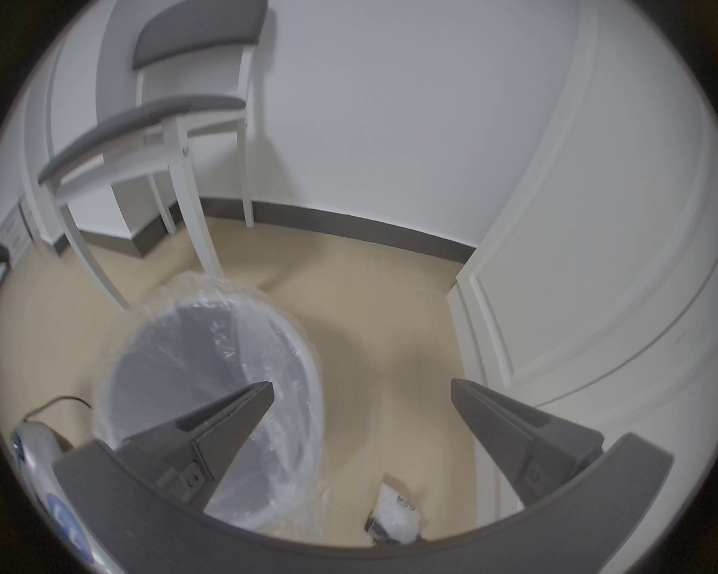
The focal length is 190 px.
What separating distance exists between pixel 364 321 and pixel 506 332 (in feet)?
1.089

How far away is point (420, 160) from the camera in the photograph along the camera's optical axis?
0.501 meters

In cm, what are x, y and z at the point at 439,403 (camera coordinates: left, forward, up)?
(-18.7, 38.9, -26.7)

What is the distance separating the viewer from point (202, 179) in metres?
0.534

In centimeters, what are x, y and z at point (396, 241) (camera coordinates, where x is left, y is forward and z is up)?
(-14.4, 72.4, 17.6)

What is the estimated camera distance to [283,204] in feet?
2.053

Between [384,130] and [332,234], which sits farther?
[332,234]

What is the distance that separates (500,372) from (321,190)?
69.5cm

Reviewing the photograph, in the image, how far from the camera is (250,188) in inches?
22.06

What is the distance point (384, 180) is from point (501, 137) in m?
0.398

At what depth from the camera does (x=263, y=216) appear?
65.7cm

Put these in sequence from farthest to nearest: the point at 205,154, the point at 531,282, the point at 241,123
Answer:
the point at 205,154 > the point at 241,123 > the point at 531,282

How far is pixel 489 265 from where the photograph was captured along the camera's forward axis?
42.0 centimetres

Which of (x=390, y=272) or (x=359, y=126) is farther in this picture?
(x=390, y=272)

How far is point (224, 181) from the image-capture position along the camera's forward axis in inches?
21.51

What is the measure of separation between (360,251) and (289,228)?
11.16 inches

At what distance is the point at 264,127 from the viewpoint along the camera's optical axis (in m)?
0.434

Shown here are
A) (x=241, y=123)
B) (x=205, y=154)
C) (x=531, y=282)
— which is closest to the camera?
(x=531, y=282)

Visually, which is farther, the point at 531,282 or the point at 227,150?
the point at 227,150

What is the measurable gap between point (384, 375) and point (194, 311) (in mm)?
380

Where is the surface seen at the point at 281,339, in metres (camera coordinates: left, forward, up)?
(0.078, 0.183, -0.052)

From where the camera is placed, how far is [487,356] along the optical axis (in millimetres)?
366

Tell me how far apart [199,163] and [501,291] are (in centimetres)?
99.3
